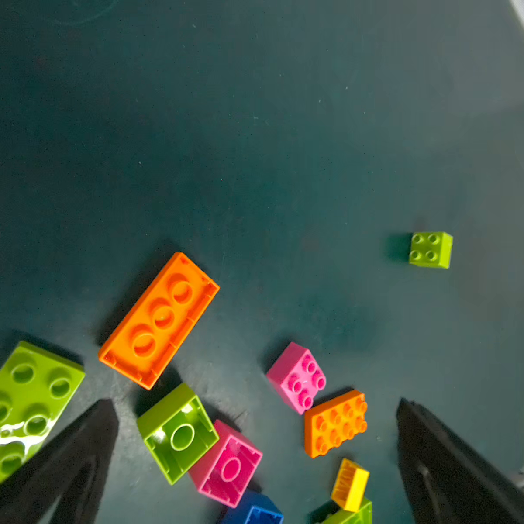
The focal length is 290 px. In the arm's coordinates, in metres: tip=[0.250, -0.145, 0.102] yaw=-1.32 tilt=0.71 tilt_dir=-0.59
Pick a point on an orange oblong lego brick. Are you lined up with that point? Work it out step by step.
Orange oblong lego brick: pixel (148, 337)
Where the gripper would land if lowered vertically: (175, 344)
Gap right in the image ≈ -0.018 m
Gap up in the image ≈ 0.010 m
Image right, in the arm's axes = (cos(yaw), sin(yaw)) = (cos(-1.32), sin(-1.32)) = (0.248, -0.969)
Image up, in the arm's axes = (-sin(yaw), cos(yaw)) = (0.969, 0.248)
Move = gap right × image right + gap up × image up = -0.018 × (0.248, -0.969) + 0.010 × (0.969, 0.248) = (0.005, 0.020) m
New position = tip + move = (0.250, -0.145) + (0.005, 0.020) = (0.255, -0.125) m
Distance to move = √(0.005² + 0.020²) = 0.021 m
Lined up (within 0.02 m)? 0.021 ≥ 0.02, so no
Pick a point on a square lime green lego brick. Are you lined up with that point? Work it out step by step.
Square lime green lego brick: pixel (177, 432)
Where the gripper would land if lowered vertically: (175, 344)
Gap right in the image ≈ -0.003 m
Gap up in the image ≈ -0.041 m
Image right, in the arm's axes = (cos(yaw), sin(yaw)) = (cos(-1.32), sin(-1.32)) = (0.248, -0.969)
Image up, in the arm's axes = (-sin(yaw), cos(yaw)) = (0.969, 0.248)
Move = gap right × image right + gap up × image up = -0.003 × (0.248, -0.969) + (-0.041) × (0.969, 0.248) = (-0.040, -0.007) m
New position = tip + move = (0.250, -0.145) + (-0.040, -0.007) = (0.210, -0.152) m
Distance to move = √((-0.040)² + (-0.007)²) = 0.041 m
Lined up (within 0.02 m)? 0.041 ≥ 0.02, so no
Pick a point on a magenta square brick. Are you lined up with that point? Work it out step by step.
Magenta square brick: pixel (221, 474)
Where the gripper would land if lowered vertically: (175, 344)
Gap right in the image ≈ 0.019 m
Gap up in the image ≈ -0.069 m
Image right, in the arm's axes = (cos(yaw), sin(yaw)) = (cos(-1.32), sin(-1.32)) = (0.248, -0.969)
Image up, in the arm's axes = (-sin(yaw), cos(yaw)) = (0.969, 0.248)
Move = gap right × image right + gap up × image up = 0.019 × (0.248, -0.969) + (-0.069) × (0.969, 0.248) = (-0.062, -0.036) m
New position = tip + move = (0.250, -0.145) + (-0.062, -0.036) = (0.188, -0.181) m
Distance to move = √((-0.062)² + (-0.036)²) = 0.072 m
Lined up (within 0.02 m)? 0.072 ≥ 0.02, so no
